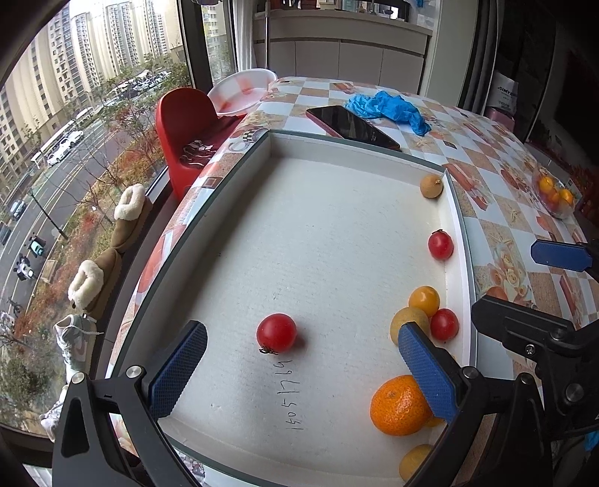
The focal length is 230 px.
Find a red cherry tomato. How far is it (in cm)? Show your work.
Pixel: (276, 333)
Endpoints: (255, 333), (297, 333)
Size in pixels = 297 - 255 = 42 px
Real size: about 2.4 cm
Distance from the camera = focal length * real size / size in pixels = 230 * 2.4 / 42 = 13.1 cm
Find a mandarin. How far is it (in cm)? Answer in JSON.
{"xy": [398, 406], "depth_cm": 9.3}
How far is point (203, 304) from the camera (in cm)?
15.4
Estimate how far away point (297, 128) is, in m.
0.310
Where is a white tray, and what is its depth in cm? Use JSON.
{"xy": [462, 239], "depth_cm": 15.6}
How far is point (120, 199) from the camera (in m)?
0.631
